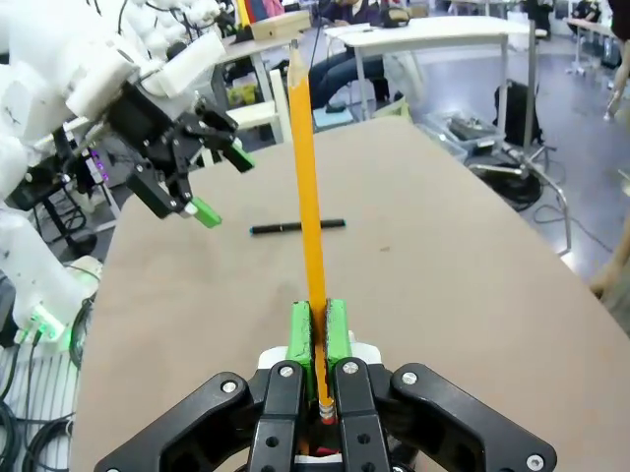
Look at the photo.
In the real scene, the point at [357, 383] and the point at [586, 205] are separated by 2.06 meters, point to point.
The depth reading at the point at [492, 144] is 1.84 meters.
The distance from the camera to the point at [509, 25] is 1.55 meters.
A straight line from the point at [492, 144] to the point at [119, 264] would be 1.98 meters long.
